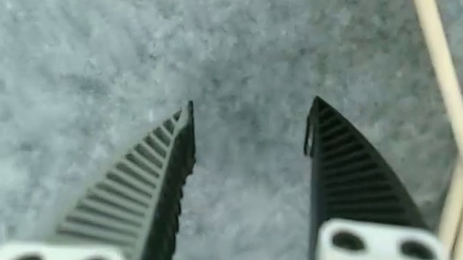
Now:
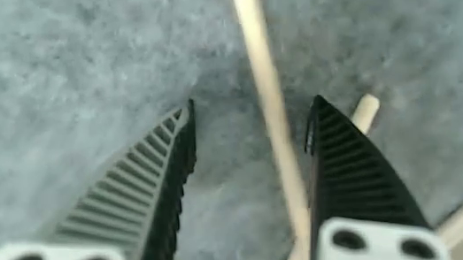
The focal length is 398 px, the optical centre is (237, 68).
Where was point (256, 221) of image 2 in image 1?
[411, 158]
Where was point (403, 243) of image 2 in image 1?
on the gripper
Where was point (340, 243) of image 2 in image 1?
on the gripper
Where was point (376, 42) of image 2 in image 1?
out of view
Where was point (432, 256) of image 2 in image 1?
on the gripper
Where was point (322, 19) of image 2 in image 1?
out of view
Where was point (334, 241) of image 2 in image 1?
on the gripper
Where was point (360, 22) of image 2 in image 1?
out of view
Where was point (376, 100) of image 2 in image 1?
out of view
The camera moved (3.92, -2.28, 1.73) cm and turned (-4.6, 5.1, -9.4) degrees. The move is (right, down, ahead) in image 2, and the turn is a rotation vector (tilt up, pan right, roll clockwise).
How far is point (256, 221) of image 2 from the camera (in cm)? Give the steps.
In image 1: (411, 158)
Lens distortion: small
With the camera's turn undone = (411, 158) rotated by (4.6, -5.1, 9.4) degrees = (354, 146)
Shift in x = 354 - 256 = 98 px
Pixels from centre = 354 - 237 = 117 px
Depth = (focal length * move right - pixels from centre * move ahead) / shift = (398 * 3.92 - 117 * 1.73) / 98 = (1560.16 - 202.41) / 98 = 1357.75 / 98 = 13.9 cm
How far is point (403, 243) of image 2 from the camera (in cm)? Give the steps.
In image 1: it moves with the camera, so can't triangulate
Estimated depth: about 7.5 cm
